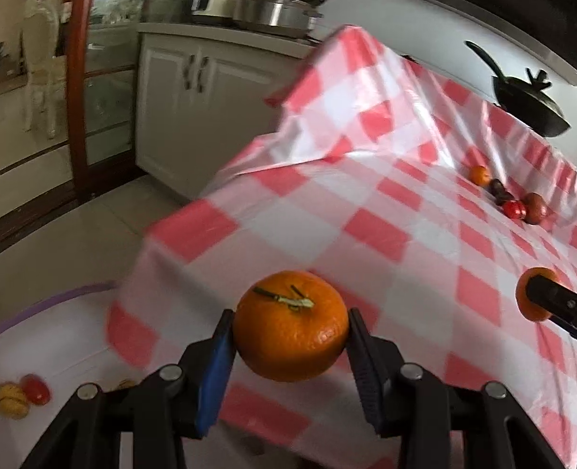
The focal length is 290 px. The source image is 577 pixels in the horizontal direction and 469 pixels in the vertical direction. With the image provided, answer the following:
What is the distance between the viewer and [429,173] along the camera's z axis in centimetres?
44.6

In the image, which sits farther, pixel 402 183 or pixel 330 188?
pixel 402 183

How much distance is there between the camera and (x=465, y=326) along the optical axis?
0.187 meters

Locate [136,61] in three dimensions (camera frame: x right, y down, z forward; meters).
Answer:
(-0.737, -0.842, 1.093)

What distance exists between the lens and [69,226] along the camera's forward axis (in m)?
1.030

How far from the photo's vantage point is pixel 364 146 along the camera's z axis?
0.384m

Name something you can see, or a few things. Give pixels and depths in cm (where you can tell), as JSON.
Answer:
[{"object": "green stem stub", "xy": [298, 302], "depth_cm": 9.9}, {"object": "yellow fruit", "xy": [11, 399]}]

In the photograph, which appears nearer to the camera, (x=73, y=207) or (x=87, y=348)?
(x=87, y=348)

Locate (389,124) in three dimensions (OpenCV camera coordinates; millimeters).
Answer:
(151, -166, 399)

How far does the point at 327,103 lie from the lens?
315mm

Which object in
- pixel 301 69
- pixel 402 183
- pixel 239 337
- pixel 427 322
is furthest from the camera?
pixel 402 183

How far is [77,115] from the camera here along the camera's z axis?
978mm

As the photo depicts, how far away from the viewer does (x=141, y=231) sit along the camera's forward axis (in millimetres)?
1124

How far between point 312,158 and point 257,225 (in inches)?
5.13

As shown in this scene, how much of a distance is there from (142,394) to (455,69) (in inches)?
50.99

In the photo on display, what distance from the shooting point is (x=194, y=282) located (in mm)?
163

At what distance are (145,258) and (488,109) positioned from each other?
646 mm

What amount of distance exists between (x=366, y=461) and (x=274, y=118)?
1.030ft
